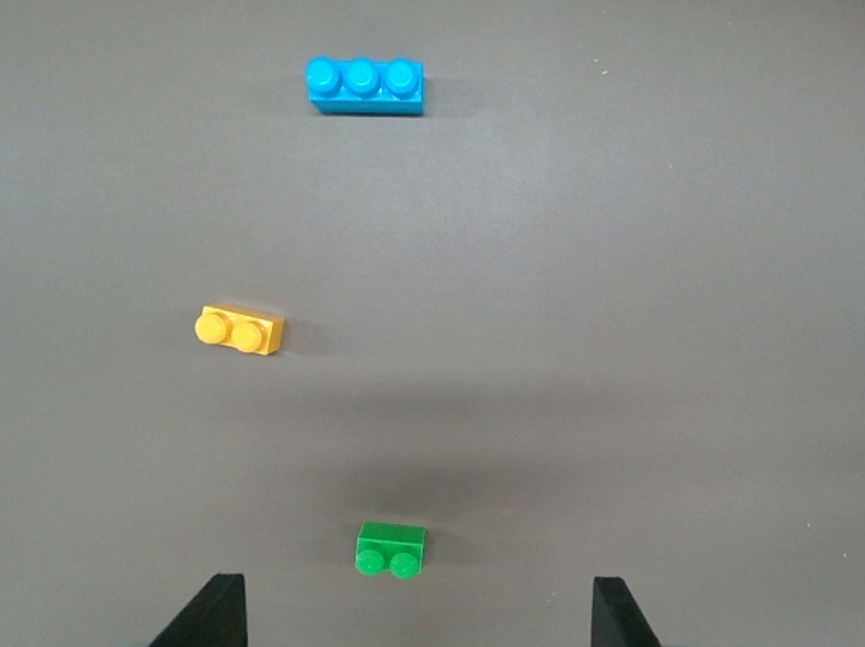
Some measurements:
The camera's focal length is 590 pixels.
**Which side would I find the block @ <361, 84> on relative to my fingers, left or right?
A: left
B: right**
A

**Lateral offset, tool tip to the green brick?
A: 5.4 centimeters to the right
B: 5.4 centimeters to the left**
B

**What's the remaining forward stroke to the block @ <361, 84>?
A: 33.2 centimeters
B: 84.7 centimeters
C: 53.1 centimeters**
A

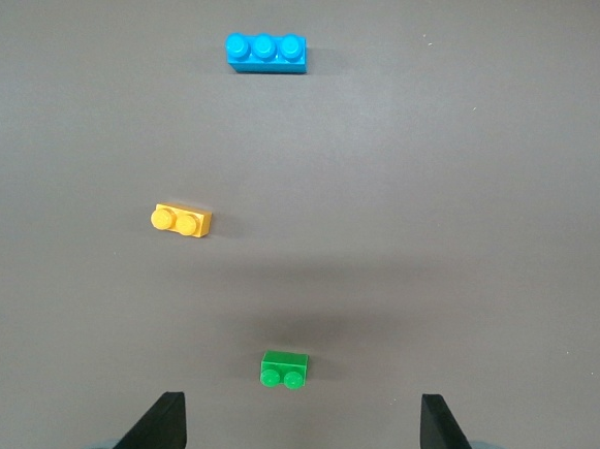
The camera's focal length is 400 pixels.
**Which side would I find the green brick on relative to my fingers, left or right?
A: right
B: left**
B

**Lateral offset, tool tip to the block @ <261, 52>?
A: 7.2 centimeters to the left
B: 7.2 centimeters to the right**
A

**What's the remaining forward stroke to the block @ <261, 52>?
A: 33.0 centimeters
B: 18.8 centimeters**
A

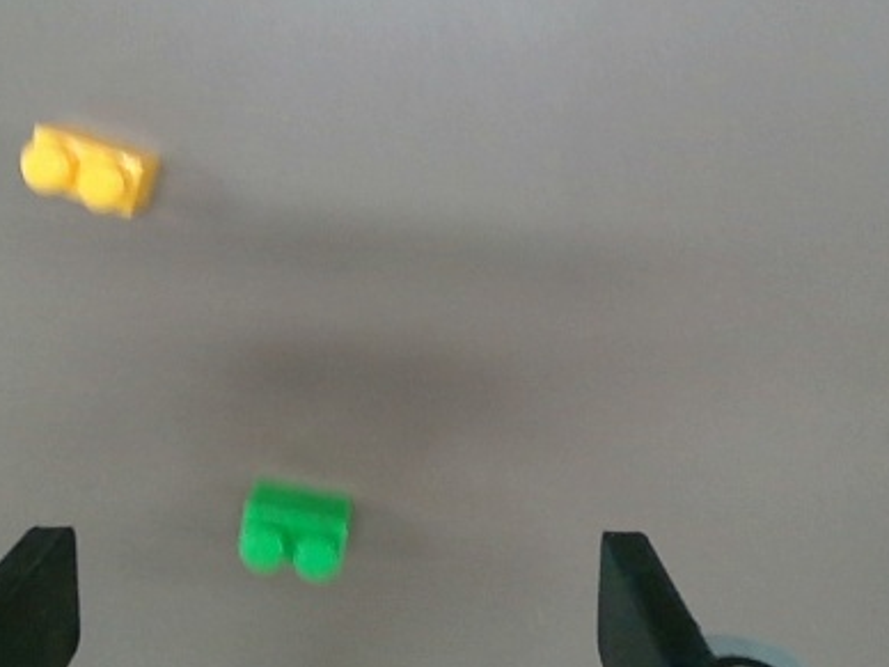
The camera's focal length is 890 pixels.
**Which side would I find the green brick on relative to my fingers, left or right?
A: left
B: right**
A

**What's the remaining forward stroke to the green brick?
A: 35.8 centimeters
B: 16.6 centimeters**
A

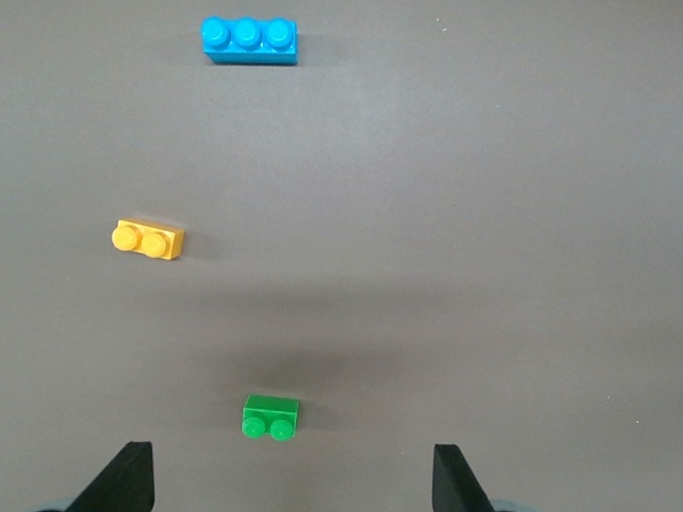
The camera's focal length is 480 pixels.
**Which side would I find the yellow block on relative to my fingers, left or right?
A: left
B: right**
A

**What's the remaining forward stroke to the yellow block?
A: 18.3 centimeters
B: 9.5 centimeters
C: 35.3 centimeters
D: 68.3 centimeters**
C

